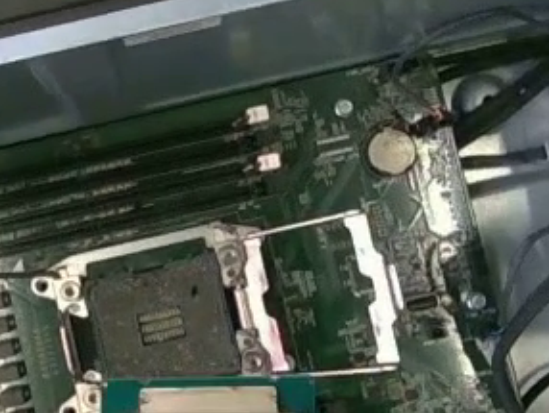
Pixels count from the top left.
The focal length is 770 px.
What depth would a depth sensor at the camera report for the cpu cover located at (342, 291), in millimeters? -> 337 millimeters.
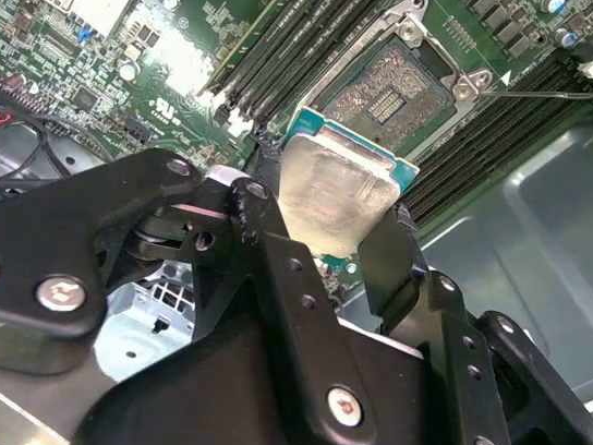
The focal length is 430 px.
What depth would a depth sensor at the camera report for the surface at (15, 266), in millimeters? -> 61 millimeters.
